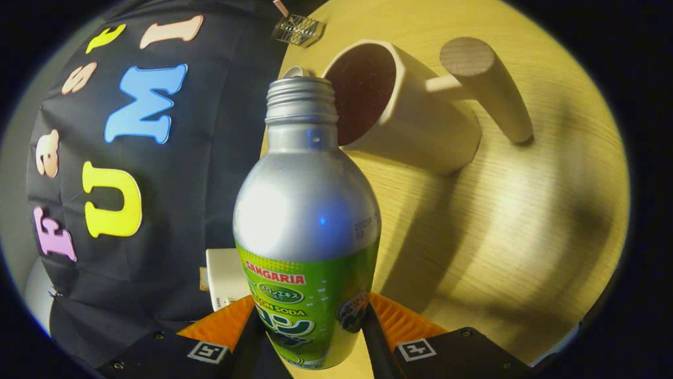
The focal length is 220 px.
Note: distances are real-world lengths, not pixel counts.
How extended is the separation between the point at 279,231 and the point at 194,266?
32.02 inches

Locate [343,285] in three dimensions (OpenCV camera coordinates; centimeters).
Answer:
(0.4, 4.5, 8.1)

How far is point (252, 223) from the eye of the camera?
74mm

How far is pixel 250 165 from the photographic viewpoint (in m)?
0.685

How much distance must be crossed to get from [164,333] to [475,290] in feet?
0.713

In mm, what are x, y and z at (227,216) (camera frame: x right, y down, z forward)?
(-372, 101, 674)

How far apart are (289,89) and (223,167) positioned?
66.8cm

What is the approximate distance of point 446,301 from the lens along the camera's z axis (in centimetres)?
15.7

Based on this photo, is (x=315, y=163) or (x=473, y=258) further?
(x=473, y=258)

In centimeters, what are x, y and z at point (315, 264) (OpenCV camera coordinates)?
(-0.7, 3.0, 7.2)

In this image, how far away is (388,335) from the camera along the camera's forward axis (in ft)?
0.261

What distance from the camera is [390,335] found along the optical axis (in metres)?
0.079

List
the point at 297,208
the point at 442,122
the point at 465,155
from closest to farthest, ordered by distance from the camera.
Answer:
the point at 297,208 < the point at 442,122 < the point at 465,155

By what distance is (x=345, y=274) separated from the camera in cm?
7.9

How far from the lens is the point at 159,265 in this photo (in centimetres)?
55.9

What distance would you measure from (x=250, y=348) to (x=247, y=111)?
740 millimetres

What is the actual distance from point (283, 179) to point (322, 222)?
0.022 metres

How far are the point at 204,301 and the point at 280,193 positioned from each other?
3.088ft

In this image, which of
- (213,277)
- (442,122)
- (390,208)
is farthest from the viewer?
(213,277)

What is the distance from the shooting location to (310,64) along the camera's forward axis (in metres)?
0.400

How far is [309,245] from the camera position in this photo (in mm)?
71

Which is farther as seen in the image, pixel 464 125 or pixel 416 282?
pixel 416 282
